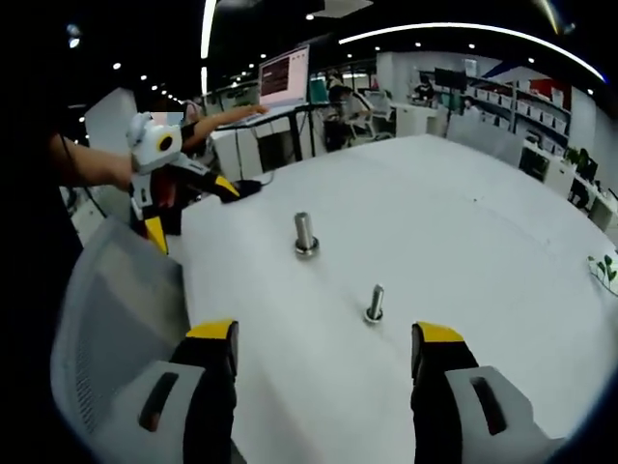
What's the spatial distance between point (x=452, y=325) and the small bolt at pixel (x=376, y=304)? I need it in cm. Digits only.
10.5
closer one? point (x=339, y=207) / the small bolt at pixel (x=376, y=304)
small bolt at pixel (x=376, y=304)
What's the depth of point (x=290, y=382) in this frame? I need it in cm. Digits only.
16.5
